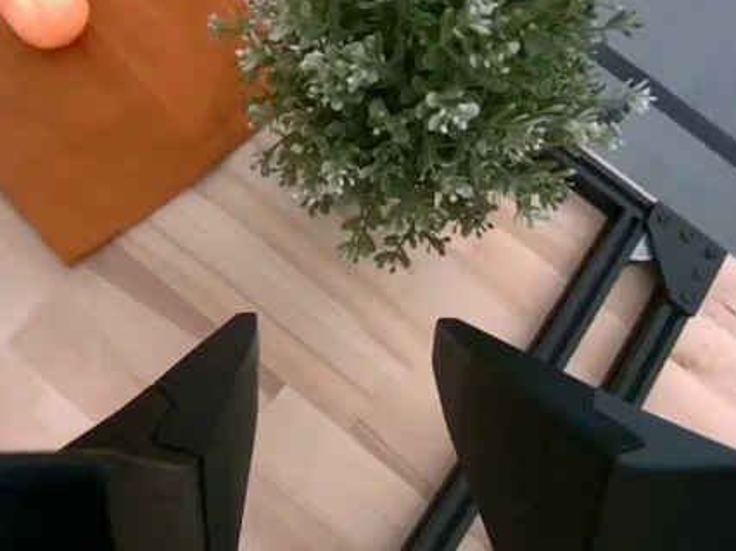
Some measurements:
To wedge a folded napkin into the gap between the potted plant and the pale reddish apple, which side of the pale reddish apple should it go against, from the camera's view: left or right?

Right

If I put my fingers on the left side of the pale reddish apple, from the camera's view, are they between the pale reddish apple and the potted plant?

No

To spot the orange cloth near [111, 120] near the end of an edge-to-edge sweep of the photo, should the sweep begin at the left or right edge?

Right

